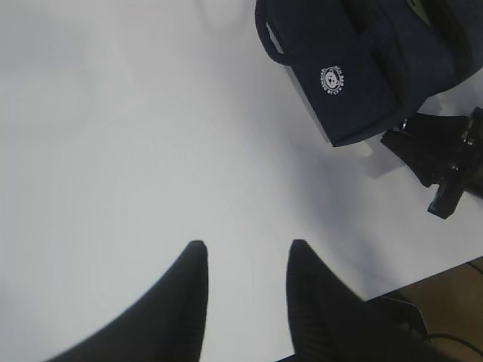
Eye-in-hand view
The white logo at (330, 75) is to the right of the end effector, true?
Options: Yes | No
Yes
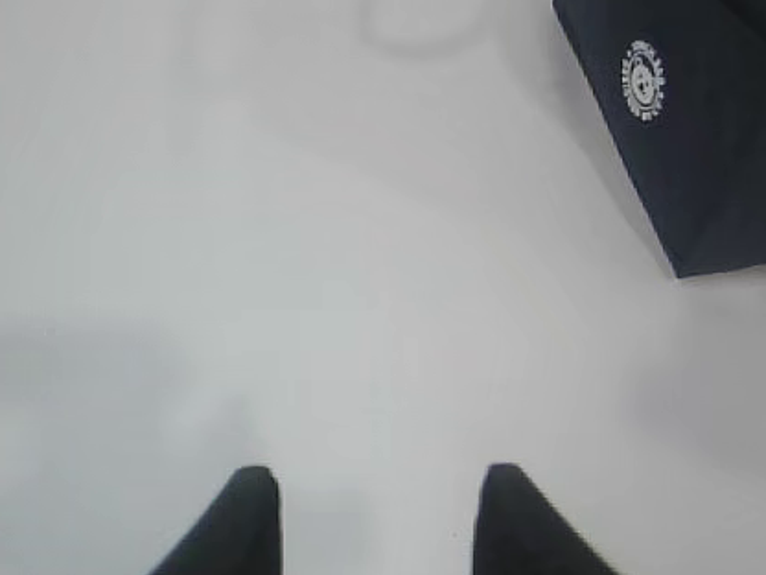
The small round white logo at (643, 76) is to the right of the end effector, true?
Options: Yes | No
Yes
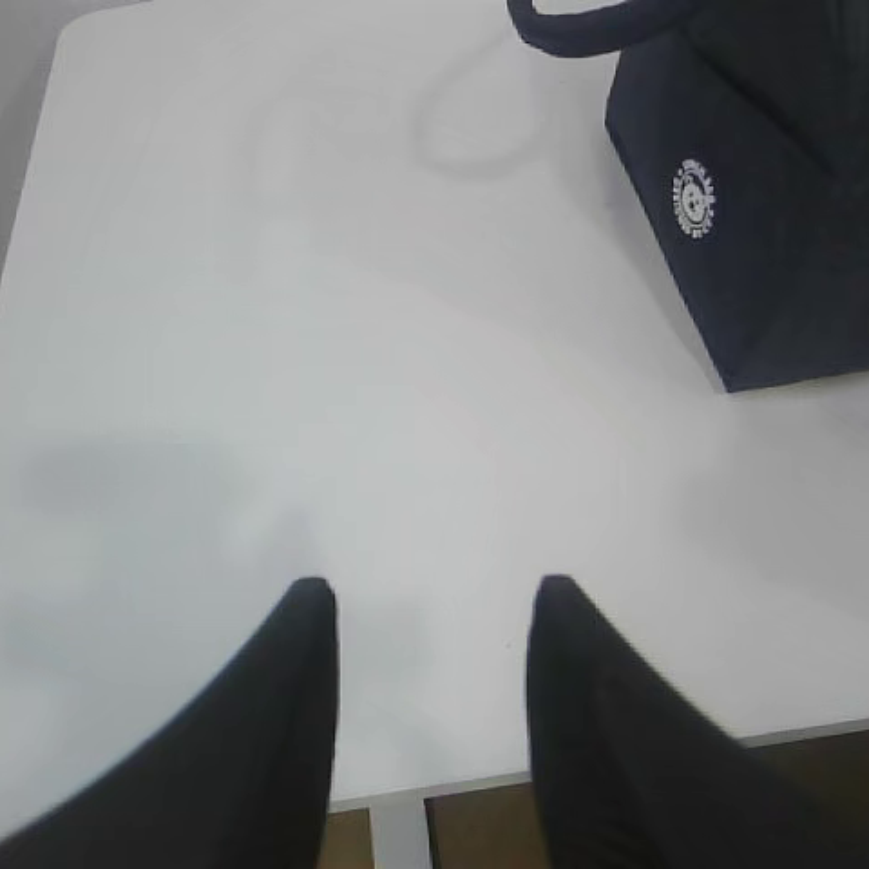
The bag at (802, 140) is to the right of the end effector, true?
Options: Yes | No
Yes
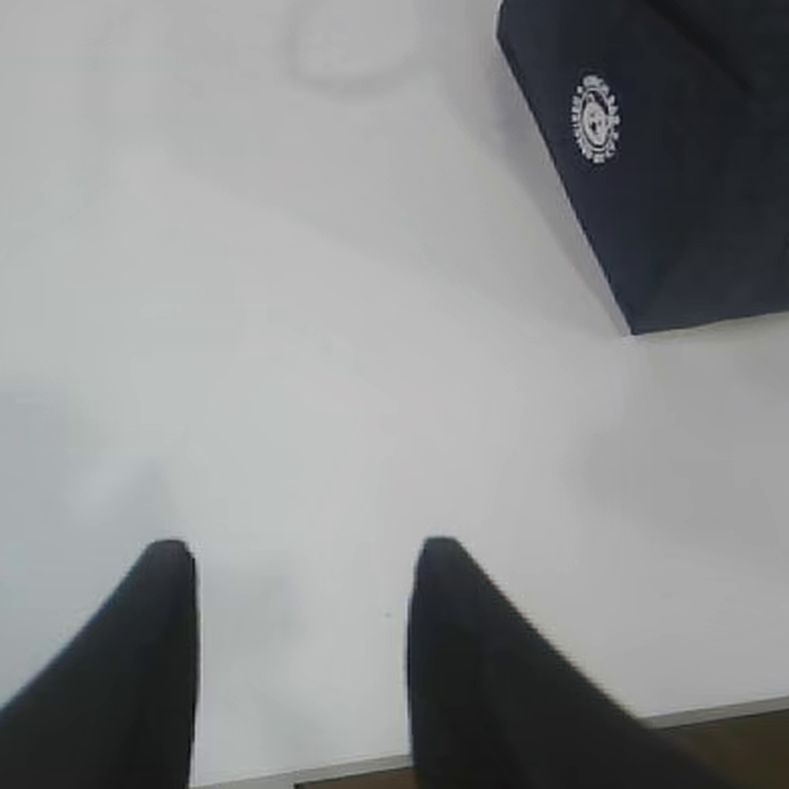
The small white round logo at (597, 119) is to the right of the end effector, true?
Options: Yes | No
Yes
